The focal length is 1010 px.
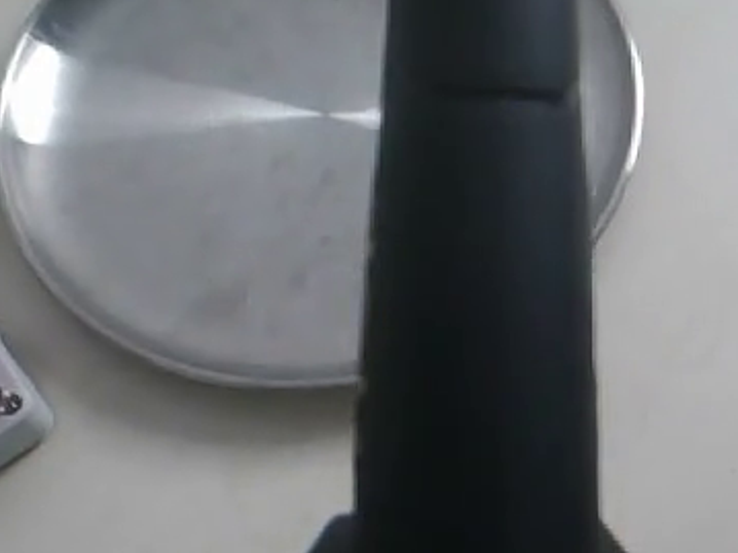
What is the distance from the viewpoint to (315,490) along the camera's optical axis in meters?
0.356

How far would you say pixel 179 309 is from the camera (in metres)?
0.390

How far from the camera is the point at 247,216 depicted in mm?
409

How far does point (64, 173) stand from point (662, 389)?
0.816 feet

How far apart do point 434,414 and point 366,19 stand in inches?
15.54

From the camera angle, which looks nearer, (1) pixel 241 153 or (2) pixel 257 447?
(2) pixel 257 447

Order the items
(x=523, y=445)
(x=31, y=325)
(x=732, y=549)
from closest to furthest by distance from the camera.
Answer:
(x=523, y=445), (x=732, y=549), (x=31, y=325)

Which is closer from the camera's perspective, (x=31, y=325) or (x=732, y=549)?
(x=732, y=549)

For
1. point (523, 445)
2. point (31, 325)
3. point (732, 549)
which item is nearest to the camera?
point (523, 445)

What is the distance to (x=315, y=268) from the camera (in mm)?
395

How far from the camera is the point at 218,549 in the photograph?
0.350 metres

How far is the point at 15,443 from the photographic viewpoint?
1.195ft

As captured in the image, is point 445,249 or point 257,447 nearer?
point 445,249

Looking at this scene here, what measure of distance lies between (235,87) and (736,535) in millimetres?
269

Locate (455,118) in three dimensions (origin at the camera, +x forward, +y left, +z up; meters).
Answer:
(0.082, -0.007, 0.013)

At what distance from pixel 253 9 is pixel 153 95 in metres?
0.061

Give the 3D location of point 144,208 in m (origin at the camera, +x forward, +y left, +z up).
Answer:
(0.414, 0.088, 0.027)

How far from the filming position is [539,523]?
0.074 m

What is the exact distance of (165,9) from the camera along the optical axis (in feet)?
1.510

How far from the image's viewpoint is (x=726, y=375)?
358mm

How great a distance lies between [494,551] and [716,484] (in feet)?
0.963

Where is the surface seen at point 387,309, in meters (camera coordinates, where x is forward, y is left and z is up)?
(0.082, -0.001, -0.003)
